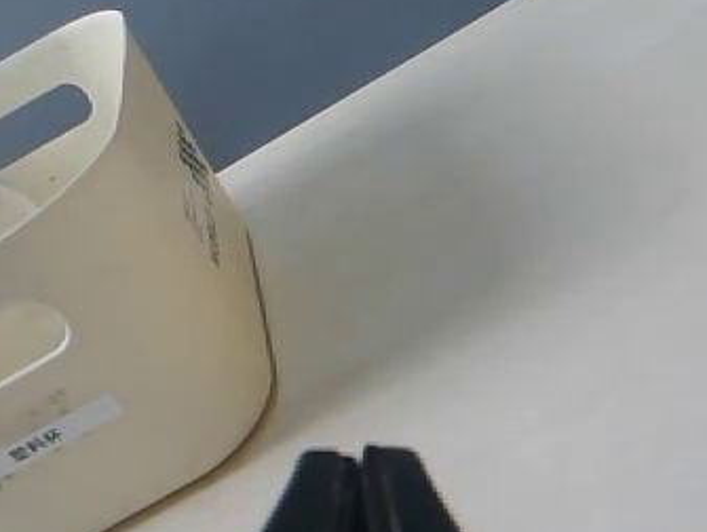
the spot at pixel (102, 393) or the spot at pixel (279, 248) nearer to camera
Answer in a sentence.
The nearer one is the spot at pixel (102, 393).
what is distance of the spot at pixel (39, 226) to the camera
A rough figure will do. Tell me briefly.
14 inches from the camera.
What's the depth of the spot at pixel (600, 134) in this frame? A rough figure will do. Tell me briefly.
Around 20 inches.
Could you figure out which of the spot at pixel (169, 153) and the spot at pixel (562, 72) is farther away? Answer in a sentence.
The spot at pixel (562, 72), it's more distant.
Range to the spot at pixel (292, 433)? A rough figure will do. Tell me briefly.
17 inches.
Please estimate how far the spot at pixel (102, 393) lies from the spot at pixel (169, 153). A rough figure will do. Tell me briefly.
About 5 inches, straight-line.
